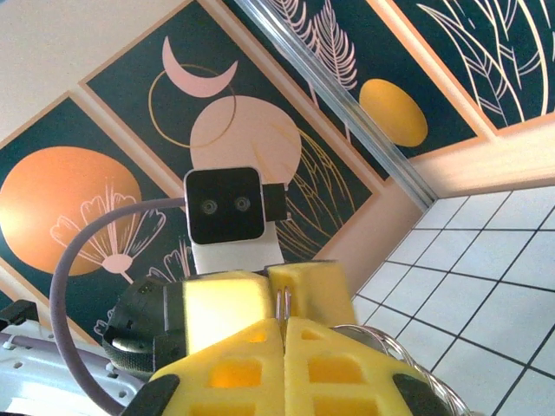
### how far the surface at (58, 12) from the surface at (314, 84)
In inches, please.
distance from the surface at (58, 12) to the surface at (314, 84) is roughly 21.9 inches

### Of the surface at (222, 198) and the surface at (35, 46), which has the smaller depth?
Weighing the surface at (222, 198) against the surface at (35, 46) for camera distance, the nearer is the surface at (222, 198).

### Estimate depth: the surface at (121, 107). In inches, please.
The camera's distance to the surface at (121, 107) comes out to 28.2 inches.

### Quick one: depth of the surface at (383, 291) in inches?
The surface at (383, 291) appears at a camera distance of 26.6 inches.

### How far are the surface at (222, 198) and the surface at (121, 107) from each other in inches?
As the crow flies, the surface at (222, 198) to the surface at (121, 107) is 25.4 inches.

